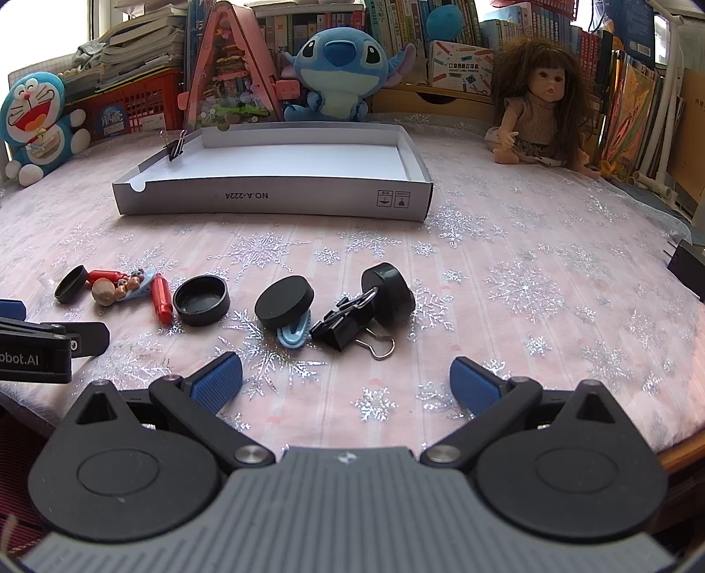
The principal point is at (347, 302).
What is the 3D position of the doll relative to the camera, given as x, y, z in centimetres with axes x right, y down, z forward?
[32.0, -29.3, 42.0]
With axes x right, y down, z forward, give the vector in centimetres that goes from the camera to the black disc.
[-3.2, 1.1, 16.6]
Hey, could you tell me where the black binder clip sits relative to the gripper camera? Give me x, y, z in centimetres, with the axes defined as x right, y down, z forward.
[-22.3, -17.0, 35.8]
